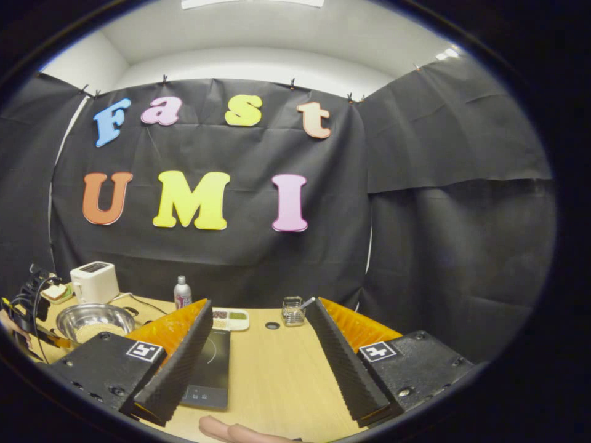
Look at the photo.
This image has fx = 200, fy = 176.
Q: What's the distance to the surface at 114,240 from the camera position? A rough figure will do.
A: Maybe 0.66 m.
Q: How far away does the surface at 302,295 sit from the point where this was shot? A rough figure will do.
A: Roughly 0.94 m from the viewpoint.
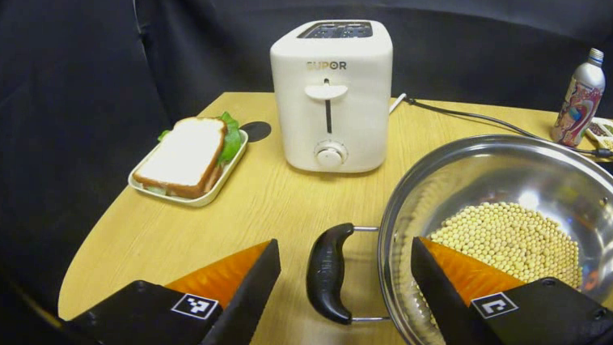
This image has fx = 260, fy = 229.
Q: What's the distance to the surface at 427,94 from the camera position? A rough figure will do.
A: Maybe 0.51 m.
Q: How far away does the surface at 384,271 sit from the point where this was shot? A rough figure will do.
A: Roughly 0.13 m from the viewpoint.
